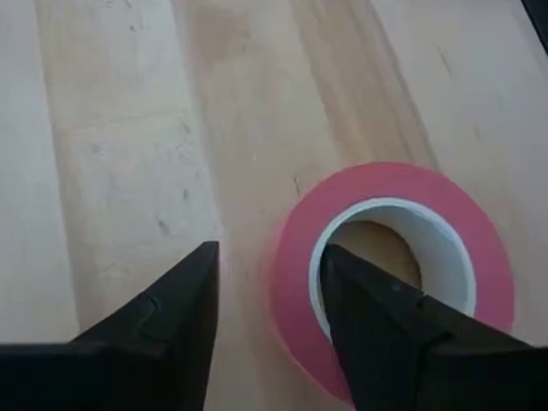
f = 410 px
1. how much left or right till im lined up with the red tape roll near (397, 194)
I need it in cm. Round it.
3 cm right or so.
